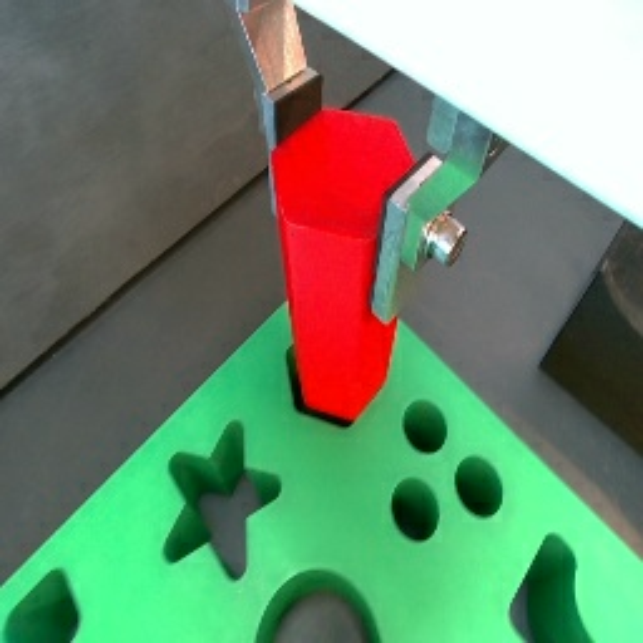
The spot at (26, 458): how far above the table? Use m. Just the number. 0.000
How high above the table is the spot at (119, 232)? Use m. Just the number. 0.026
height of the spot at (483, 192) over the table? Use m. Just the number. 0.000
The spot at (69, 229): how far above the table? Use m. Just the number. 0.041
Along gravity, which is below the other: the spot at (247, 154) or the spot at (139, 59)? spot at (247, 154)
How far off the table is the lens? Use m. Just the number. 0.232
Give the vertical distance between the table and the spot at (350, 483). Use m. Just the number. 0.049
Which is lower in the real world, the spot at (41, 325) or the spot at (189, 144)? spot at (41, 325)
